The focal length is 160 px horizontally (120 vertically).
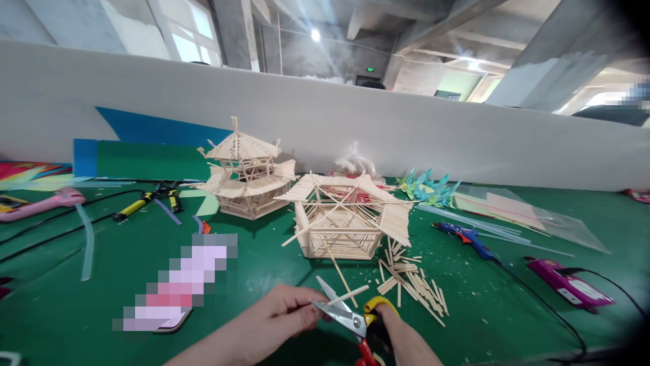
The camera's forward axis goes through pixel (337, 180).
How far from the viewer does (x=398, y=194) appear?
61.4cm

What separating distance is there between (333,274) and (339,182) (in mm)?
268

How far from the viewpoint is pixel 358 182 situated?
435 millimetres

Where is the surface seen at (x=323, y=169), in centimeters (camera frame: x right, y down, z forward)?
(-5.6, -6.2, 65.4)

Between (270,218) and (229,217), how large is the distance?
0.098 meters

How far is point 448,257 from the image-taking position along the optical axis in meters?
0.377

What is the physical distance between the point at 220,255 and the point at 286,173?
10.88 inches

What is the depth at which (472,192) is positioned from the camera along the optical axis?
0.710 meters

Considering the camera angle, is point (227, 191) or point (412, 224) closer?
point (227, 191)

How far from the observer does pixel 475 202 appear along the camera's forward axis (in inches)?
24.83

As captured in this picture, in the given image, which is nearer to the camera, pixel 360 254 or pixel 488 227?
pixel 360 254

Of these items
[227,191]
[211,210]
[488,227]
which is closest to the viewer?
[227,191]

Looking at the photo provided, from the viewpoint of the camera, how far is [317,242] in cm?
36.1

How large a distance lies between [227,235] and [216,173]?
0.229m

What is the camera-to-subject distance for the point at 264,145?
0.373 m

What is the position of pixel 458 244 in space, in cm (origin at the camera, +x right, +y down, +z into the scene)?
(31.9, 22.1, 42.3)

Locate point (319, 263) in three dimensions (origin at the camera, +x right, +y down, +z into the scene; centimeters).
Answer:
(-3.7, 22.3, 32.6)

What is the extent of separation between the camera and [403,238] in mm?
271

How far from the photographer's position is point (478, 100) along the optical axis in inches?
234.48

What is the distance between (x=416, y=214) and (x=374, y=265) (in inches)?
10.42

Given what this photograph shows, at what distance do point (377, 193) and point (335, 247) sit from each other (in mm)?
193

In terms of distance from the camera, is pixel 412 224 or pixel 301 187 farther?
pixel 412 224

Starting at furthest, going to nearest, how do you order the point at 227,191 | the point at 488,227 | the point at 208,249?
the point at 488,227 > the point at 227,191 > the point at 208,249
